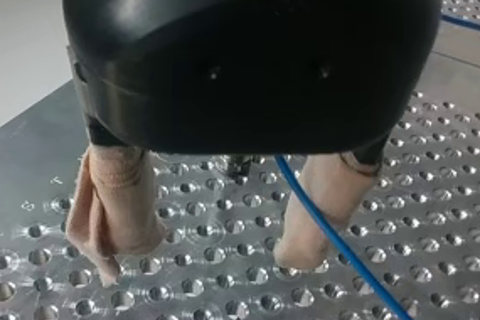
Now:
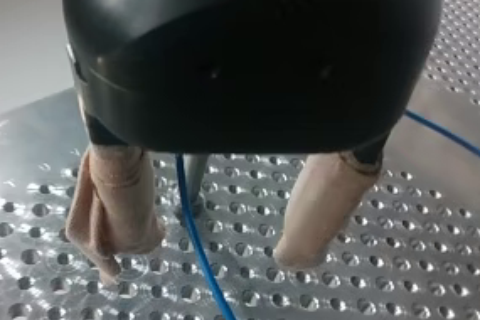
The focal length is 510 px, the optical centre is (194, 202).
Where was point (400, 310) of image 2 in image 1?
[464, 214]
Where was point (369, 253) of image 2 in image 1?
[417, 170]
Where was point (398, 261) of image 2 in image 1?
[443, 172]
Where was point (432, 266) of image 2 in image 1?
[474, 169]
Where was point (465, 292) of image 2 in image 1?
out of view
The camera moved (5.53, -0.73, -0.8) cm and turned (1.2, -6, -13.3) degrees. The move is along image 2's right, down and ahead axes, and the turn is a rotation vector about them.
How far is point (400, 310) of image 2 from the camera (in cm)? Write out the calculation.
Match in image 1: (464, 214)
Lens distortion: small
Corrected for the turn = (464, 214) rotated by (-1.2, 6, 13.3) degrees = (525, 298)
Disparity in x = 525 − 400 = 125 px
Pixels from centre = 525 − 194 = 331 px
Depth = (focal length × move right − pixels from centre × move ahead) / disparity = (510 × 5.53 − 331 × (-0.8)) / 125 = (2820.3 − (-264.8)) / 125 = 3085.1 / 125 = 24.7 cm
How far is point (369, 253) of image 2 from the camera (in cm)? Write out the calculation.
Match in image 1: (417, 170)
Lens distortion: small
Corrected for the turn = (417, 170) rotated by (-1.2, 6, 13.3) degrees = (484, 241)
Disparity in x = 484 − 369 = 115 px
Pixels from centre = 484 − 194 = 290 px
Depth = (focal length × move right − pixels from centre × move ahead) / disparity = (510 × 5.53 − 290 × (-0.8)) / 115 = (2820.3 − (-232)) / 115 = 3052.3 / 115 = 26.5 cm
